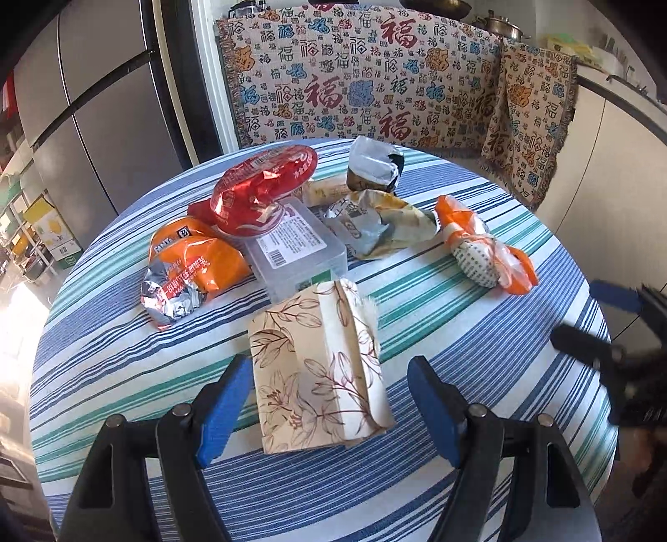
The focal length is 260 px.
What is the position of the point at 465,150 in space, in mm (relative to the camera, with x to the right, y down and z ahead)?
(548, -553, 819)

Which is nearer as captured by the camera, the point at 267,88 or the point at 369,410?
the point at 369,410

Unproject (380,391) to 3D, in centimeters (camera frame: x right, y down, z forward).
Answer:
(2.1, 4.3, 9.8)

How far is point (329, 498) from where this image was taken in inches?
3.94

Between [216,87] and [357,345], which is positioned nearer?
[357,345]

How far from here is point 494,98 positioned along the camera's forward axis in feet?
1.977

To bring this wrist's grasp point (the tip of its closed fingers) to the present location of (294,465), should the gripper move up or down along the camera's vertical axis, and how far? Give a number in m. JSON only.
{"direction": "down", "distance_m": 0.061}

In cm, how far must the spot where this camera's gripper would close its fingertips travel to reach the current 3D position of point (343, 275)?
6.5

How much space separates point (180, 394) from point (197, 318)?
59 millimetres

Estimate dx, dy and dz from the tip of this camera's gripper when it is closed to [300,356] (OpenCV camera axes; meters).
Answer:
(-0.013, -0.004, -0.020)

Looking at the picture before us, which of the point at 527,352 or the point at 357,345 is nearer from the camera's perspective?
the point at 357,345

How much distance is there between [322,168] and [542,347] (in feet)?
1.009

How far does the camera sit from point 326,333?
109mm

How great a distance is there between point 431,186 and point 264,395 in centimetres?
28.0

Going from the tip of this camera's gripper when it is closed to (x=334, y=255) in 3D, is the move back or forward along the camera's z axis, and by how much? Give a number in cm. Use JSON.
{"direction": "forward", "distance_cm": 3.3}

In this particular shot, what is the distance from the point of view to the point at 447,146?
0.810 metres

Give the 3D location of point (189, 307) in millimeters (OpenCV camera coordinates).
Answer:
(-101, 14, 164)

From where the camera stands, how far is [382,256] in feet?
0.617

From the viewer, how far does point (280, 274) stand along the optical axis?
0.155 m

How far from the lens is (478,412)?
6.7cm

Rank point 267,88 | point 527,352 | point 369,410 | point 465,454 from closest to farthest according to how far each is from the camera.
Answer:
point 465,454, point 369,410, point 527,352, point 267,88

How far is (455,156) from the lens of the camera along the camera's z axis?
84.3 cm

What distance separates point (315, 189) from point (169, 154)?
815 mm

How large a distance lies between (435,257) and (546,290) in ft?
0.391

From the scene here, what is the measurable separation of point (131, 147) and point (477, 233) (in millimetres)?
1053

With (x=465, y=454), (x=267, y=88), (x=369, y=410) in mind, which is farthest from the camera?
(x=267, y=88)

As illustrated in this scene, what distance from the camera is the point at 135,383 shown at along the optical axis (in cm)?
13.9
